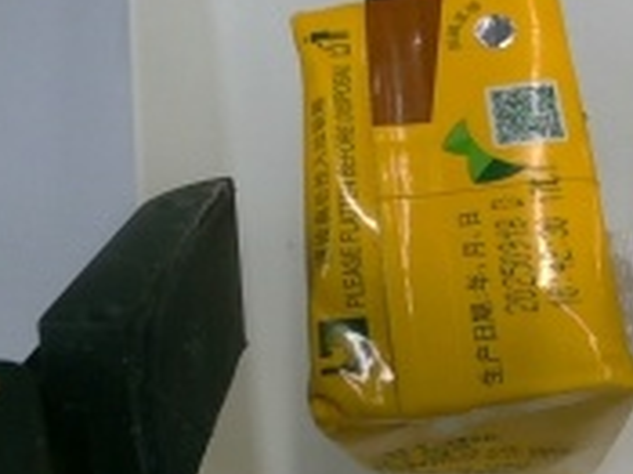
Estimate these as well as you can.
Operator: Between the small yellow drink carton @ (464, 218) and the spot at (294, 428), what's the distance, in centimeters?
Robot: roughly 11.8 cm
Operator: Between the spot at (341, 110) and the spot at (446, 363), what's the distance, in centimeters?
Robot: roughly 3.8 cm
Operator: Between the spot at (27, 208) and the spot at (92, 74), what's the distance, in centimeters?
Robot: roughly 5.0 cm
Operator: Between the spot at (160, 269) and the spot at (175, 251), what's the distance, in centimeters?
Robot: roughly 0.4 cm
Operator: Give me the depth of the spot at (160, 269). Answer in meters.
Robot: roughly 0.080 m
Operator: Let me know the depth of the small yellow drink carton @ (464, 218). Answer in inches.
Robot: roughly 3.8 in
